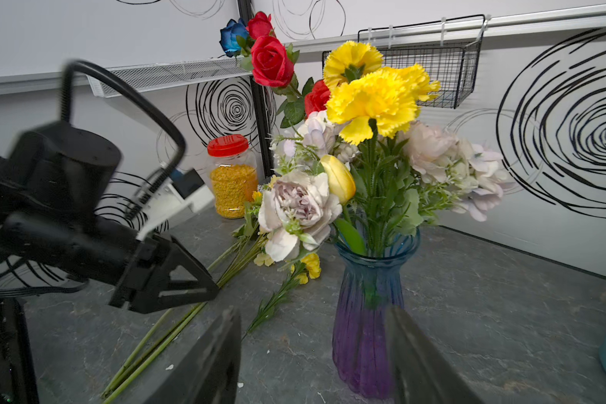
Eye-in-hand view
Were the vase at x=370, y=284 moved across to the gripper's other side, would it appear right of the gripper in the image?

no

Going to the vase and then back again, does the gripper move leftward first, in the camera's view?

no

